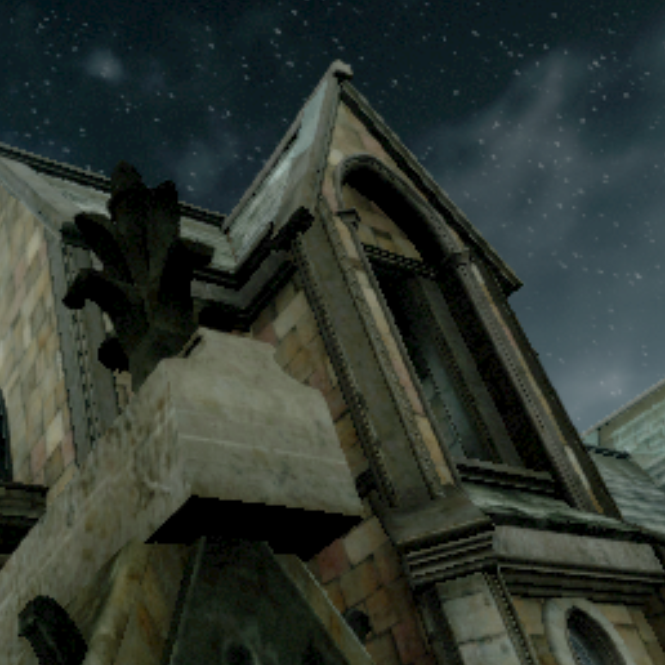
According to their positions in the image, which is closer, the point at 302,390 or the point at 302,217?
the point at 302,390

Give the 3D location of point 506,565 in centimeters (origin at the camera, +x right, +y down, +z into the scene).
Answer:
(179, 252, 918)

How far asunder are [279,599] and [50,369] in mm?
10427

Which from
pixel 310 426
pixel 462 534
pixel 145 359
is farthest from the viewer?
pixel 462 534

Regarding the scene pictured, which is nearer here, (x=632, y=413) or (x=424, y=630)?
(x=424, y=630)

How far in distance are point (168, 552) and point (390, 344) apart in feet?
31.3

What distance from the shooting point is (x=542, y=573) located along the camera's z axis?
962cm

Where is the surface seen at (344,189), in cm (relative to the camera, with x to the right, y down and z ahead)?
(5, -232, 1462)

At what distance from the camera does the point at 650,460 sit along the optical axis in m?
35.2

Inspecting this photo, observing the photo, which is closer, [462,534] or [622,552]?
[462,534]

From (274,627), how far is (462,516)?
7.14 meters

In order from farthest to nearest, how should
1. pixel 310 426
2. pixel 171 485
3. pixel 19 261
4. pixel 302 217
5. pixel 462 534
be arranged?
1. pixel 19 261
2. pixel 302 217
3. pixel 462 534
4. pixel 310 426
5. pixel 171 485

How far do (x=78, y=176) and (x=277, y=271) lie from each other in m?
5.84

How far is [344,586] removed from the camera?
32.8 ft

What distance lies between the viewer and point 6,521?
386 inches

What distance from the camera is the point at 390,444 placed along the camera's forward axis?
9807 millimetres

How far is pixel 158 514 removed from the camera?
1.60m

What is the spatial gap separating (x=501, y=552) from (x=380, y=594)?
4.66ft

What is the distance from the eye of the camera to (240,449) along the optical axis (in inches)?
66.6

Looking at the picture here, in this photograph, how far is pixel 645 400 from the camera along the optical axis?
3755 cm

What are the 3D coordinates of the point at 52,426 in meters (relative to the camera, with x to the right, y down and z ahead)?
(-3.87, 1.27, 10.87)

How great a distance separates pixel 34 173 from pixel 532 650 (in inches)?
435

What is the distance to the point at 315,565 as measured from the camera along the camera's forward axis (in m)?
10.4
